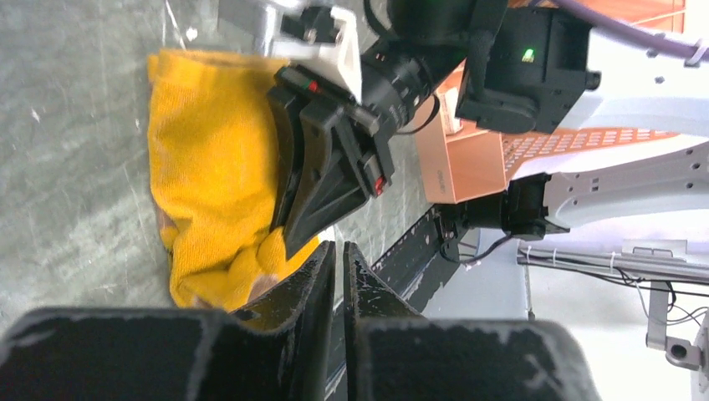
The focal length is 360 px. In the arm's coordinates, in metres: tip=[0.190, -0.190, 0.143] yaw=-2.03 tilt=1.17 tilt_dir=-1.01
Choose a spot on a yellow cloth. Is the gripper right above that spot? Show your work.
Yellow cloth: pixel (212, 142)
Spot straight below the gripper: (201, 231)
Error right in the image ≈ 0.009 m
Error up in the image ≈ 0.057 m
Image right, in the arm's axes = (cos(yaw), sin(yaw)) = (cos(-2.03), sin(-2.03)) = (-0.443, -0.896)
Image up, in the arm's axes = (-sin(yaw), cos(yaw)) = (0.896, -0.443)
Move = error right × image right + error up × image up = 0.009 × (-0.443, -0.896) + 0.057 × (0.896, -0.443) = (0.047, -0.033) m
Goal = tip + move = (0.190, -0.190) + (0.047, -0.033) = (0.237, -0.223) m
Length of the move = √(0.047² + (-0.033)²) = 0.057 m
Lined up (within 0.02 m)? 0.057 ≥ 0.02, so no
